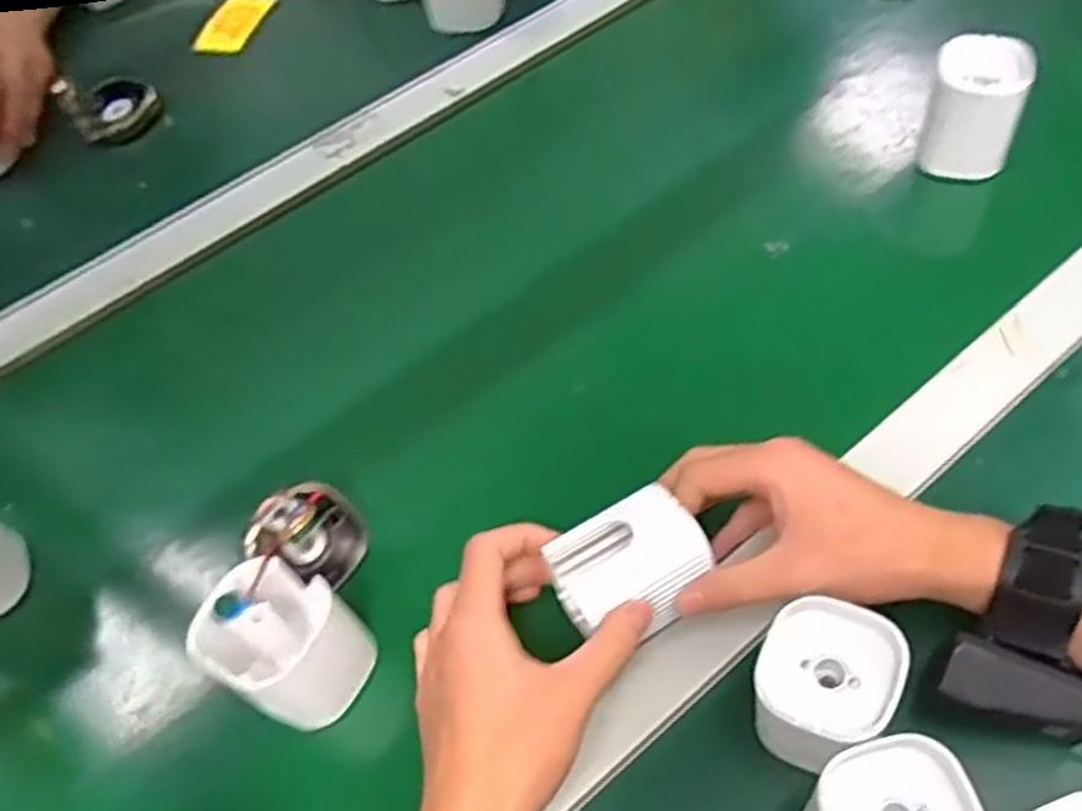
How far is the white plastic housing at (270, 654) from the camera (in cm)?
39.3
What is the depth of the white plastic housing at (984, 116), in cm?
54.5
